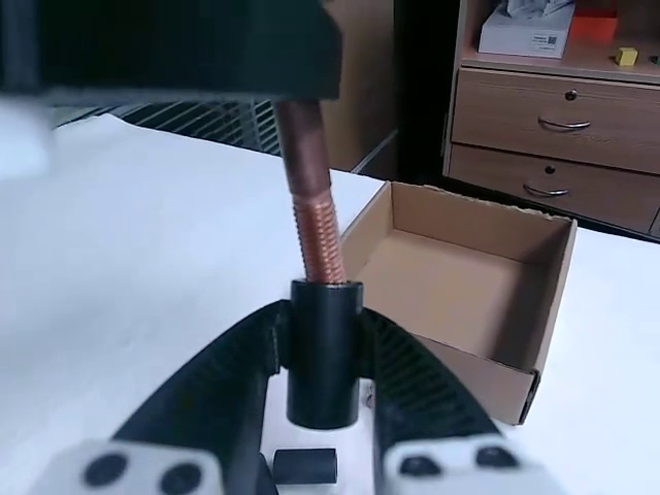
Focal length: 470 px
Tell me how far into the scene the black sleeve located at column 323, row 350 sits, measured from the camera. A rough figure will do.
12 centimetres
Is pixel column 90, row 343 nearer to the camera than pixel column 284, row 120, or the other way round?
pixel column 284, row 120
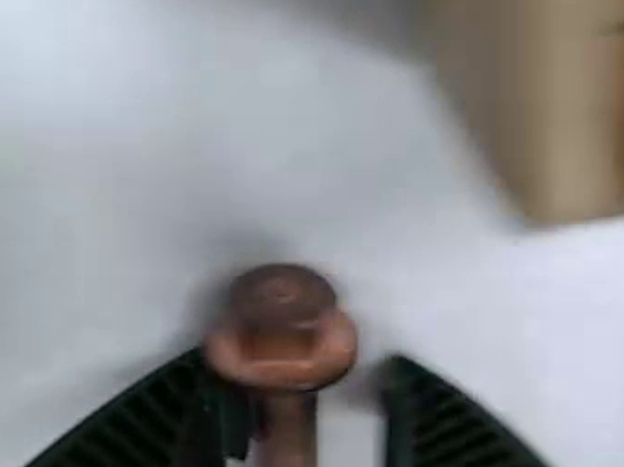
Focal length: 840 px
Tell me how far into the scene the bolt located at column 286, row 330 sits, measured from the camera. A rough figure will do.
12 centimetres
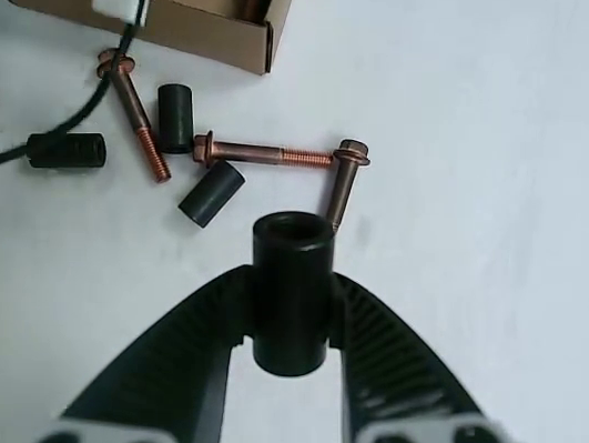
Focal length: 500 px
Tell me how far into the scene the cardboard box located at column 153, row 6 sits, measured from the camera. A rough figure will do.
23 centimetres
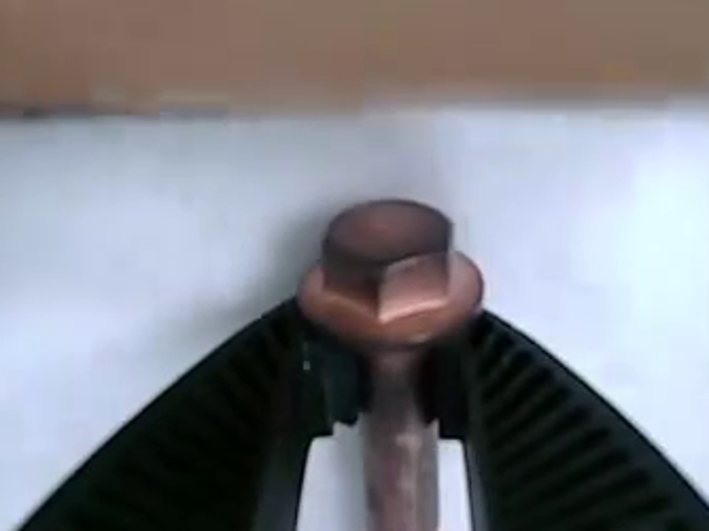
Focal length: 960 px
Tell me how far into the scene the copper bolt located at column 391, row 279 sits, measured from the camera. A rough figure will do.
11 centimetres
